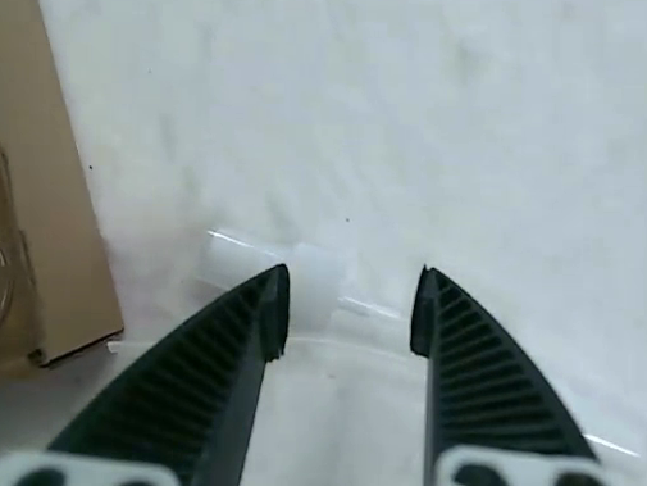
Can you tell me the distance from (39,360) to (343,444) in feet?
0.302

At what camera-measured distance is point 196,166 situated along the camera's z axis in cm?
18.6

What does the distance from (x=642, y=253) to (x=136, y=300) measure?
16.0 centimetres

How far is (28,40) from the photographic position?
175 mm

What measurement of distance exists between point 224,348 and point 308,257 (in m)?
0.075

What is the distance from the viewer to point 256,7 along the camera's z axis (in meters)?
0.188

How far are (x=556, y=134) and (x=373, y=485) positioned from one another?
124 millimetres

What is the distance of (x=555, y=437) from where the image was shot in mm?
86

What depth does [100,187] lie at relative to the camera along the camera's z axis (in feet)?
0.615

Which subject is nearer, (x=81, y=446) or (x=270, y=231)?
(x=81, y=446)

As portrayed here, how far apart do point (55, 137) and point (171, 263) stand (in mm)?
51

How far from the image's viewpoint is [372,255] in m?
0.183

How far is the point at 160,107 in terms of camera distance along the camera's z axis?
18.8 cm

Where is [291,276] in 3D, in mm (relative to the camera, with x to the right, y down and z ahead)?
(-10, 11, 182)

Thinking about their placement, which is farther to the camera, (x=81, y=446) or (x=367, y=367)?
(x=367, y=367)

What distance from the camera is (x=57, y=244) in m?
0.157

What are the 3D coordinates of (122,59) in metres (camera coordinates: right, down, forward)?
(-0.066, -0.060, 0.189)

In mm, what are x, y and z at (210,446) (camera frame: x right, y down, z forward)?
(-17, 30, 88)

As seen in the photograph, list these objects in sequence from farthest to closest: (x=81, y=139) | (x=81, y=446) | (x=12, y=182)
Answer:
(x=81, y=139) → (x=12, y=182) → (x=81, y=446)

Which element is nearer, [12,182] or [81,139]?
[12,182]

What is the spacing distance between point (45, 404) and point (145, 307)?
0.144ft

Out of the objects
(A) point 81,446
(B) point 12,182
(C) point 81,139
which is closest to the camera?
(A) point 81,446

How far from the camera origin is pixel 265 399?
0.600ft
